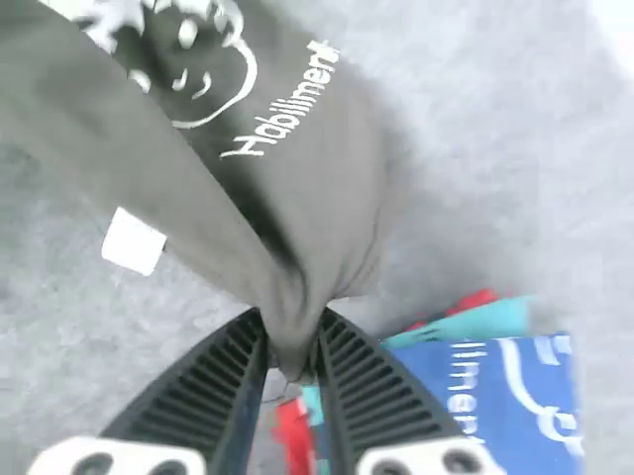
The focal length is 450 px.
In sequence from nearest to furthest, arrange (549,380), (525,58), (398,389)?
(398,389), (549,380), (525,58)

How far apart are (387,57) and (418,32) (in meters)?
0.030

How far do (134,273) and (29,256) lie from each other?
0.057 m

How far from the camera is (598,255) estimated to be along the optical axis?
1.217 ft

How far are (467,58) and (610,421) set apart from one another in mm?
331

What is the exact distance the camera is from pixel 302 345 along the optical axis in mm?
126

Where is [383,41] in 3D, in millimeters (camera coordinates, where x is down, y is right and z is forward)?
(-132, 49, 309)

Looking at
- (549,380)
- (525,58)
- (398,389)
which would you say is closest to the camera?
(398,389)

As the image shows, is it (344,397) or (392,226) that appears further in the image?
(392,226)

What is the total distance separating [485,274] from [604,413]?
178 millimetres

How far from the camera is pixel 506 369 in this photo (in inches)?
10.69

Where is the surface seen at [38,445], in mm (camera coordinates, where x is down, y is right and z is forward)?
(126, -162, 266)

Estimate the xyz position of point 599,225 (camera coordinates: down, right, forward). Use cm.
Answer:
(-0.7, 23.5, 36.9)

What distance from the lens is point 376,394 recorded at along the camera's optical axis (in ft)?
0.309

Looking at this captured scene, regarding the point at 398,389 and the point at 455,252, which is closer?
the point at 398,389

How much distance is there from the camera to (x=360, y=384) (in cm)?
9.6

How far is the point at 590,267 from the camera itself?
0.370 metres

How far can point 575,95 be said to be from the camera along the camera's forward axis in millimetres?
355

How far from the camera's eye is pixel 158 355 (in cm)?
28.3

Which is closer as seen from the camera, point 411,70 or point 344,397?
point 344,397

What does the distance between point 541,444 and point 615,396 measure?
0.178 meters

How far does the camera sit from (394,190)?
1.047ft

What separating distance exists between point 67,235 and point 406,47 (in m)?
0.251
